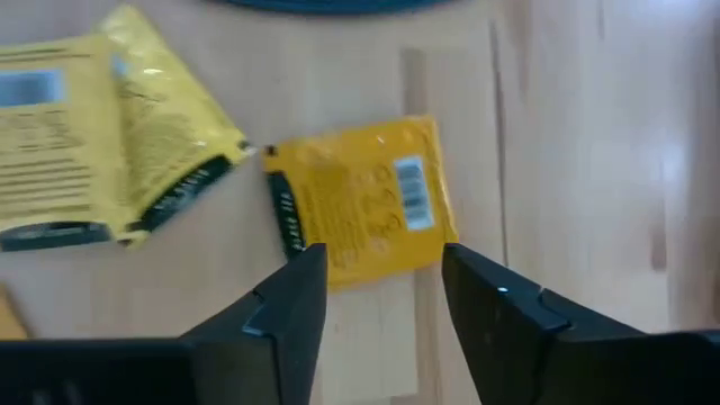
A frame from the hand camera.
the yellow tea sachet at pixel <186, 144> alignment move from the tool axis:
0.079 m to the left; 0.025 m up
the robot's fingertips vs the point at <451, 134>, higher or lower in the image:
lower
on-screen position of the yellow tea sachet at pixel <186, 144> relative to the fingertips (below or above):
above
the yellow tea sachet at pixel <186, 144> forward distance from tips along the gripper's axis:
0.049 m
